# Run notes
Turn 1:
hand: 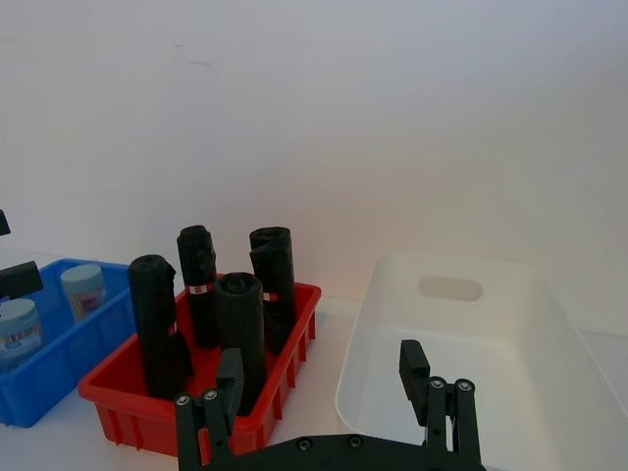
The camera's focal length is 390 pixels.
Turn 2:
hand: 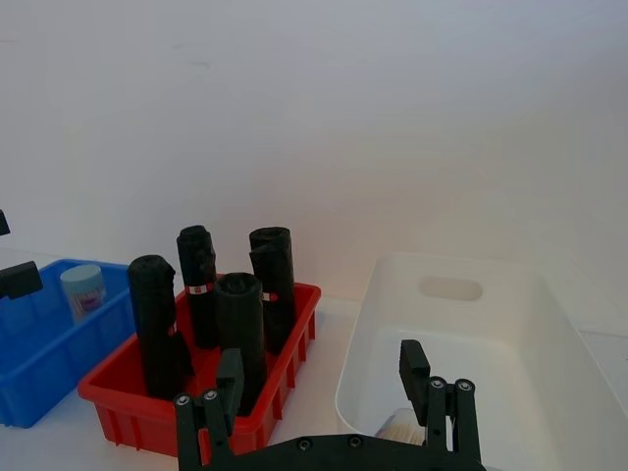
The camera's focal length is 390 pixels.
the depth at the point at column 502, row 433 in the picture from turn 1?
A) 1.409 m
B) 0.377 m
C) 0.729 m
B
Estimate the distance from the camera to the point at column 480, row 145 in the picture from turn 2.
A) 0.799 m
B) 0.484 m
B
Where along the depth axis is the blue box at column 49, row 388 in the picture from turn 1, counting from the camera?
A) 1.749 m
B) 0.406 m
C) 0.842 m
B
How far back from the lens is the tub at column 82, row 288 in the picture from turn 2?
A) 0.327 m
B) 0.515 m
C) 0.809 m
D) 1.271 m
B
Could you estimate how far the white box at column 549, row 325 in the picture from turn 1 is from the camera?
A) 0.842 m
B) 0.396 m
B
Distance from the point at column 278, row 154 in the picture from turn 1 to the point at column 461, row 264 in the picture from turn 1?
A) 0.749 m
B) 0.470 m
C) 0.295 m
C
